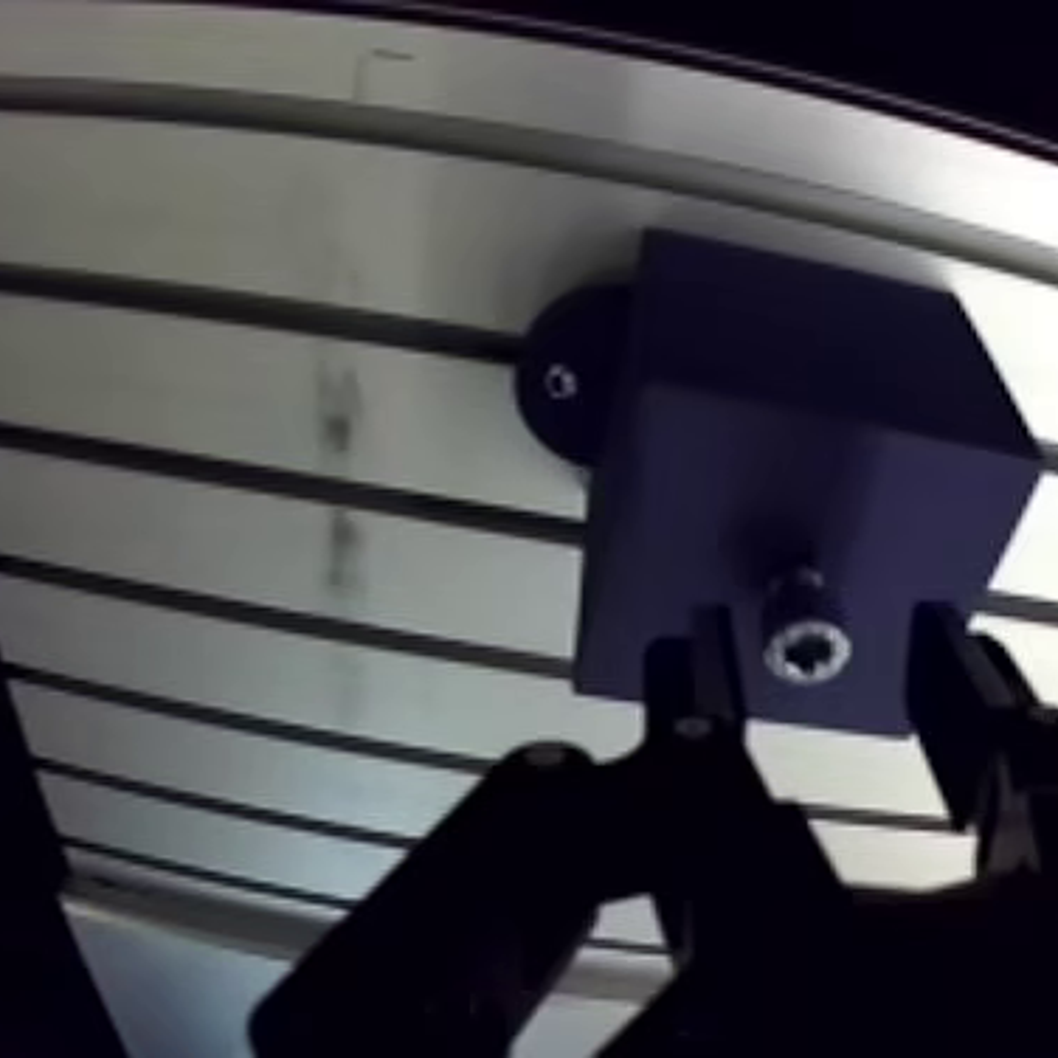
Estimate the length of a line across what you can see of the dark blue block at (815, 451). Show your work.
True size ≈ 9.9 cm
Edge pixels: (773, 721), (845, 268)
Size in pixels = √((845 − 773)² + (721 − 268)²) = 459 px
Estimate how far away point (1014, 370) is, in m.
0.250
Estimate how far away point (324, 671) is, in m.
0.319
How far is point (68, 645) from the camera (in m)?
0.317
